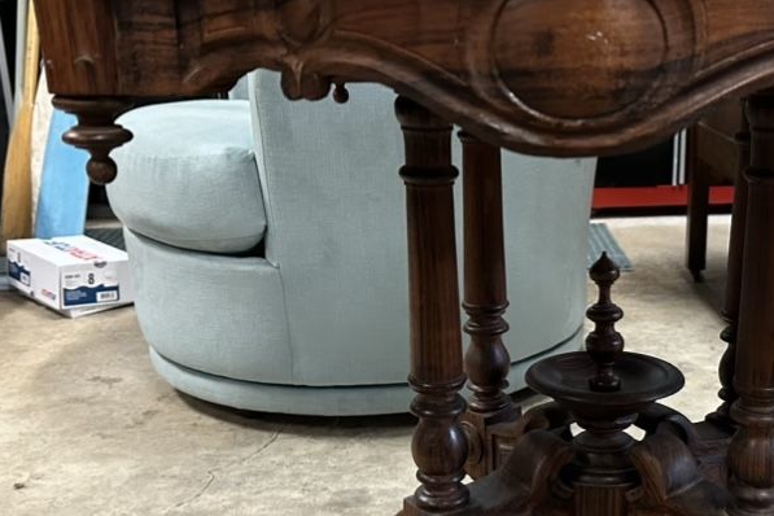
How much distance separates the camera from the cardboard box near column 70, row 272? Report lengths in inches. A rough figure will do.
86 inches
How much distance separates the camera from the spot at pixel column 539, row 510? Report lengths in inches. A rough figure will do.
41 inches
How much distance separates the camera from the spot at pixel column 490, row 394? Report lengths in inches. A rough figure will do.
47 inches
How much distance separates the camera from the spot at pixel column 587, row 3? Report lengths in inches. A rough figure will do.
30 inches
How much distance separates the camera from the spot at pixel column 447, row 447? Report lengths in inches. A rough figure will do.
39 inches
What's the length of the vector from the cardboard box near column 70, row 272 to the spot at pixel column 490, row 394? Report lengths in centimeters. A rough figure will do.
124 centimeters
